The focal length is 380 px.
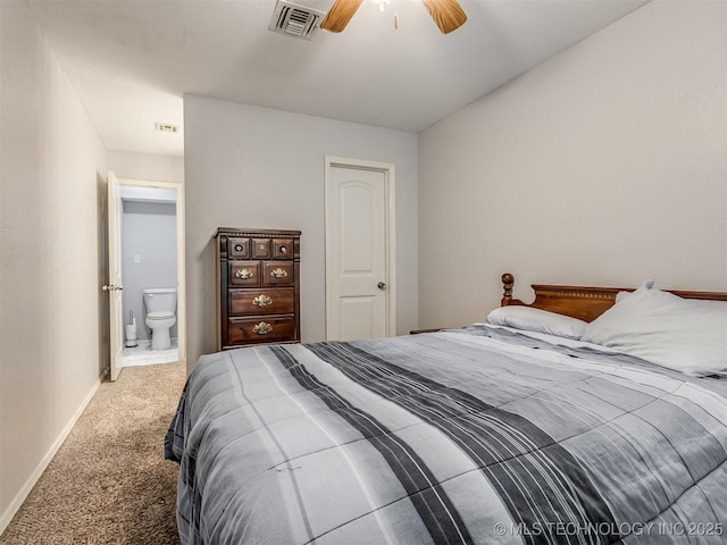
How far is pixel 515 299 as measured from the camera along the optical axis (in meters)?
2.87

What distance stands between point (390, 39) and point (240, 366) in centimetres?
211

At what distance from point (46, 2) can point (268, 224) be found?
6.20 ft

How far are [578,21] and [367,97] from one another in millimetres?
1548

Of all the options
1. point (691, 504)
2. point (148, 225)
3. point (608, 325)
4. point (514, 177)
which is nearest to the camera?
point (691, 504)

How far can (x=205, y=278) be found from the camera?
10.3 ft

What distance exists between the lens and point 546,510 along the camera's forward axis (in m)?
0.70

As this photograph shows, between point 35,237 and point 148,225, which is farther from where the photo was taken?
point 148,225

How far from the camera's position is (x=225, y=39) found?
7.66 ft

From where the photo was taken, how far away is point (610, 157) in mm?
2240

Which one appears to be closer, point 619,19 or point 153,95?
point 619,19

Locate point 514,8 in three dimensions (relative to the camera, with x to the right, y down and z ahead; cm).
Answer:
(82, -144, 207)

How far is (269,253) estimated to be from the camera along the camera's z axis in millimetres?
2871

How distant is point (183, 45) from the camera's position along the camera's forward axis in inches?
94.2

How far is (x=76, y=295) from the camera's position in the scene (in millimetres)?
2887

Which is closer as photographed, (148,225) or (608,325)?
(608,325)

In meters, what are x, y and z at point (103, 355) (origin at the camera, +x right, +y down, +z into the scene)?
(-2.72, 0.87, 3.97)

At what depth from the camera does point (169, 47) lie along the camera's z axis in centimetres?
240

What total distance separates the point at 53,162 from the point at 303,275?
194cm

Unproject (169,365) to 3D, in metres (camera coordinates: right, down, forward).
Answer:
(-2.25, 1.07, 4.40)

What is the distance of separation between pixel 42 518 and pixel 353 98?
10.7 feet

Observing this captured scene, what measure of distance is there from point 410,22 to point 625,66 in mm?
1249

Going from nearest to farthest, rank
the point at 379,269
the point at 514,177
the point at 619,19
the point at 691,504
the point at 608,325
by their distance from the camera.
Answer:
the point at 691,504 → the point at 608,325 → the point at 619,19 → the point at 514,177 → the point at 379,269
